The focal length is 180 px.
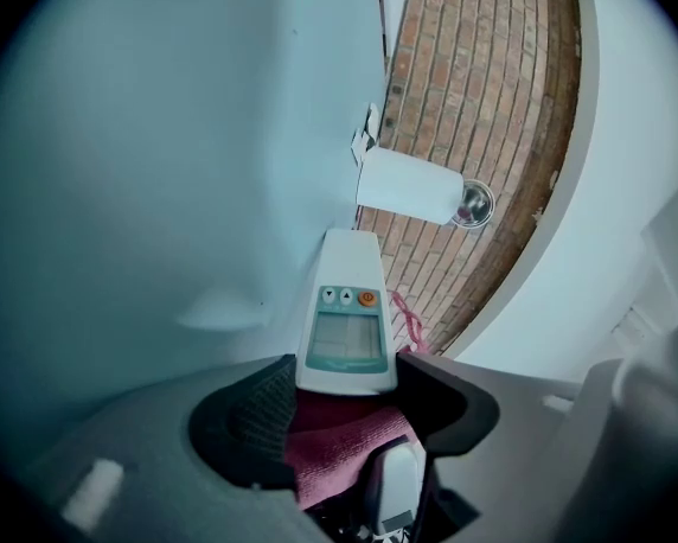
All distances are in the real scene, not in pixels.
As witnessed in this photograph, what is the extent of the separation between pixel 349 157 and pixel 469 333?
0.913m

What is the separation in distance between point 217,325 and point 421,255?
70.7 cm

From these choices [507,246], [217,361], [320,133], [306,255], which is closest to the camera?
[217,361]

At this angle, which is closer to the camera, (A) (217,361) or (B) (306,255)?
(A) (217,361)

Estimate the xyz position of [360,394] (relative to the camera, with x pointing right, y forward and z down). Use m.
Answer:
(0.010, 0.079, 0.061)

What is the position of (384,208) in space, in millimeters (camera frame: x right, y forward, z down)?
(104, 388, -146)

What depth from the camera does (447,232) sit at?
1.930 feet

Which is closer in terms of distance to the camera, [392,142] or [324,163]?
[324,163]

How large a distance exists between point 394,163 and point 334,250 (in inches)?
11.31

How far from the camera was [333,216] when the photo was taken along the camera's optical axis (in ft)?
0.757

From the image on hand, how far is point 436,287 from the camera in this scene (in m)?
0.724

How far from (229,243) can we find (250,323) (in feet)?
0.170

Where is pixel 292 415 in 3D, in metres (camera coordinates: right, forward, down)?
(-0.025, 0.079, 0.076)

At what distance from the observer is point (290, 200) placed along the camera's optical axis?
0.104 m

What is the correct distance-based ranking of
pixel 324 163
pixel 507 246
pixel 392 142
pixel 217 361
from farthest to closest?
pixel 507 246
pixel 392 142
pixel 324 163
pixel 217 361

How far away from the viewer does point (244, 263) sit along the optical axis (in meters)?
0.078

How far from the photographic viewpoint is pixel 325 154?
0.133 metres

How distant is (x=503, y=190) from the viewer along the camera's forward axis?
1.477ft

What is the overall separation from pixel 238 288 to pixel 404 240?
649 millimetres

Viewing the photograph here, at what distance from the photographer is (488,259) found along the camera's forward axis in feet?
1.955

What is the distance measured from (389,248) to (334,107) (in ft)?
1.966

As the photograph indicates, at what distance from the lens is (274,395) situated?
0.066 m

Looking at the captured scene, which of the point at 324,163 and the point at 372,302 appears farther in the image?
the point at 324,163
